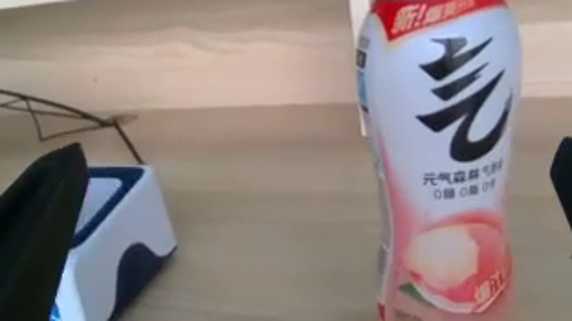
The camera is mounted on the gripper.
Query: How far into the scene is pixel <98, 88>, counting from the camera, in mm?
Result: That's 786 millimeters.
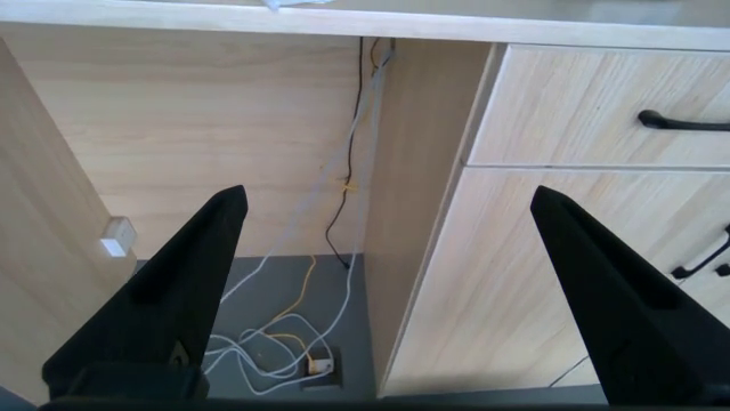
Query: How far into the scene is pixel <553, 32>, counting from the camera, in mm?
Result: That's 287 millimeters.
